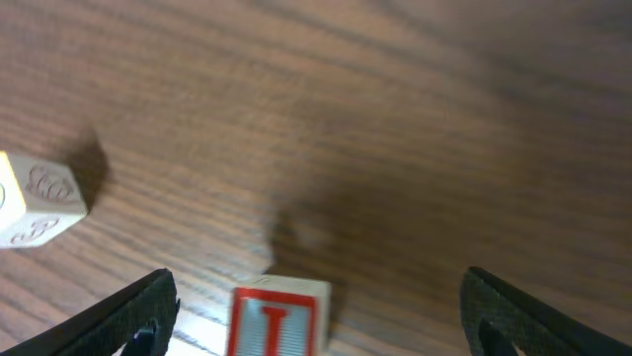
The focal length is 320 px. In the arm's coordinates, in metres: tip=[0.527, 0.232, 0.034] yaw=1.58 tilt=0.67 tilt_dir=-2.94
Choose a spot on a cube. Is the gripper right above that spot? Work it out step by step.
Cube: pixel (42, 206)
Spot straight below the gripper: (318, 289)
Offset right in the picture ≈ -0.116 m
Offset up in the picture ≈ 0.030 m
Picture right, in the arm's axes = (cos(yaw), sin(yaw)) = (cos(1.58), sin(1.58)) = (-0.009, 1.000)
Picture up, in the arm's axes = (-sin(yaw), cos(yaw)) = (-1.000, -0.009)
Move = offset right · picture right + offset up · picture up = -0.116 · (-0.009, 1.000) + 0.030 · (-1.000, -0.009) = (-0.029, -0.116) m
Target = tip + move = (0.527, 0.232) + (-0.029, -0.116) = (0.498, 0.116) m
Distance to move = √((-0.029)² + (-0.116)²) = 0.120 m
Lined up (within 0.02 m)? 0.120 ≥ 0.02, so no
